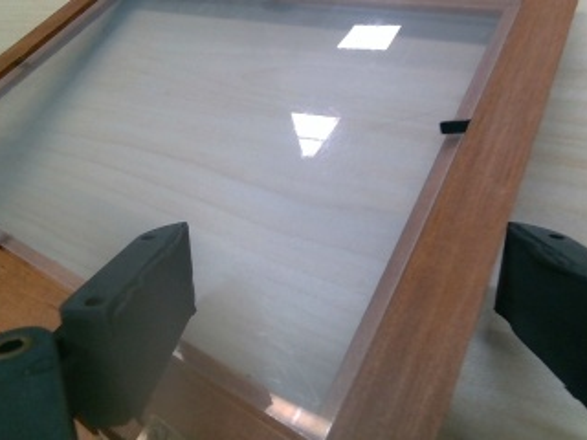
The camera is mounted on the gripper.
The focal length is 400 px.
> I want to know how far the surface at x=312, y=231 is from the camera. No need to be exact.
About 6 inches
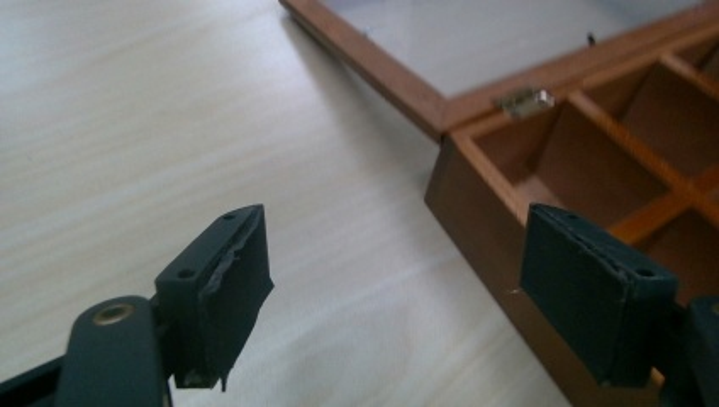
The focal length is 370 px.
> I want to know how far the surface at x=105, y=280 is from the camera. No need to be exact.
About 6 inches
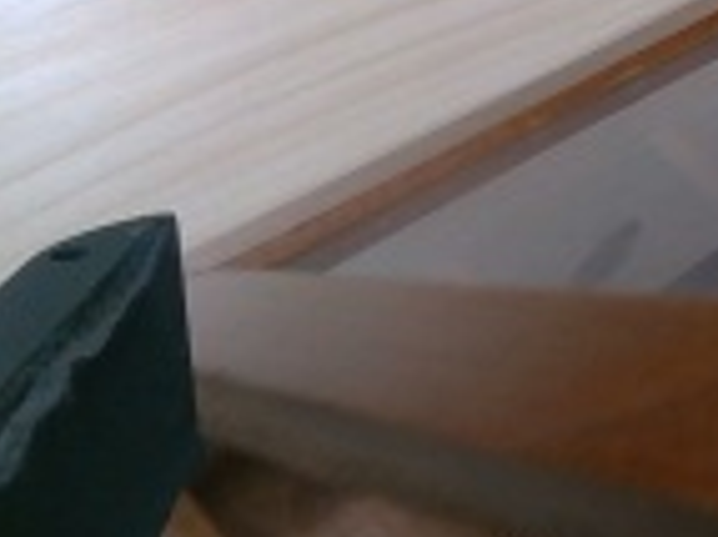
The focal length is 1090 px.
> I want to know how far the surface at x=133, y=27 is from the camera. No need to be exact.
About 12 inches
